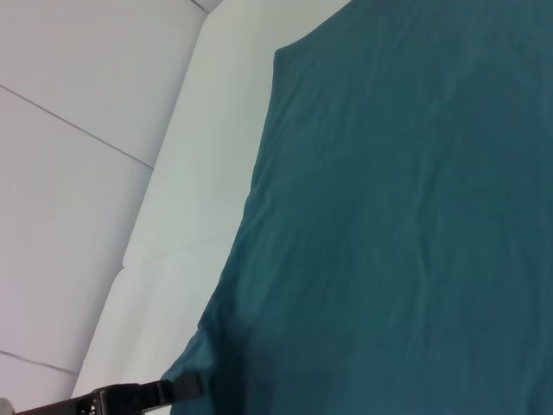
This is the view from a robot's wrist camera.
Question: Where along the depth axis is the wall panel at [79, 172], counting from the camera in mm?
Answer: The depth is 915 mm.

Question: How far away does the spot at pixel [89, 31] sit from the point where this was shot in mm?
Answer: Its depth is about 971 mm.

Question: Compared with the spot at pixel [354, 189], is the spot at pixel [325, 45] farther from the camera?
Answer: Yes

Question: Camera-to-spot at pixel [215, 338] range in mm?
Answer: About 557 mm.

